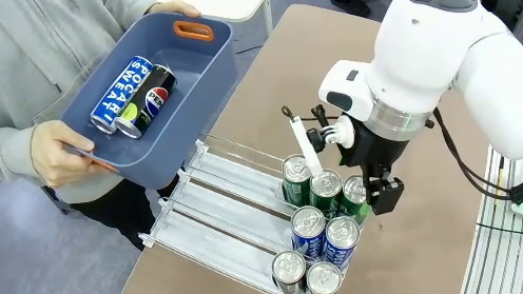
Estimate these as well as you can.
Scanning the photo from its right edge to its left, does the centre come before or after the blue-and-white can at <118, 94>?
before

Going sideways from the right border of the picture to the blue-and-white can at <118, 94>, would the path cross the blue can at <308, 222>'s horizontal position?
yes

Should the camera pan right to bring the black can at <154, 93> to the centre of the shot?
no

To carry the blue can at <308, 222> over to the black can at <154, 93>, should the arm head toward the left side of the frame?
yes

